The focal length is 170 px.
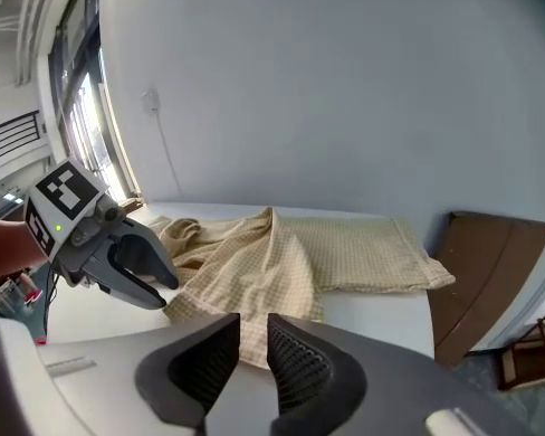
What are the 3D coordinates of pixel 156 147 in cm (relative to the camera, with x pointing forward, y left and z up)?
(69.9, 55.8, 36.3)

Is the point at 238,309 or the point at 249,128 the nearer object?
the point at 238,309

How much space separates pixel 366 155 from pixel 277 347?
1.694 feet

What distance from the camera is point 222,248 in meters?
0.27

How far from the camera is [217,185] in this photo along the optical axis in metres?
0.67

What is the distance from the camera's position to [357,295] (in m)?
0.18

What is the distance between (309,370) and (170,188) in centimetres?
94.6

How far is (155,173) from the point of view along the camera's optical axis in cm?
78.6

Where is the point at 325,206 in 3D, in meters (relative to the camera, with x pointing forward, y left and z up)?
(0.559, -0.177, 0.041)

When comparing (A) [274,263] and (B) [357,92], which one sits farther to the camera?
(B) [357,92]

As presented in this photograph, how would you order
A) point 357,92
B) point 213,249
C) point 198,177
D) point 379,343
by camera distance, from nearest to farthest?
point 379,343 < point 213,249 < point 357,92 < point 198,177

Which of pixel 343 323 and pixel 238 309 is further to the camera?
pixel 238 309

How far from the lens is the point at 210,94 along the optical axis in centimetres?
50.3

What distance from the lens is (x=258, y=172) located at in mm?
586

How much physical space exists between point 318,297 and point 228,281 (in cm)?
11.5

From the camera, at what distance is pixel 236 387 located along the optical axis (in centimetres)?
10.0

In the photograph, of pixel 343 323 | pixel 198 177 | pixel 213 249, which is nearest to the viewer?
pixel 343 323

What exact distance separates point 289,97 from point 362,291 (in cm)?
50.9

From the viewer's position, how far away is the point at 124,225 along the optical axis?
169 millimetres

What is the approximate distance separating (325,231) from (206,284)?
0.23 metres

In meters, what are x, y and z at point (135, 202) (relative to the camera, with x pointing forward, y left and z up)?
(0.886, 0.868, 0.115)

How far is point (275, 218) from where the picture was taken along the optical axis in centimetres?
30.0

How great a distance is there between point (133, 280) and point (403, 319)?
29.4 cm
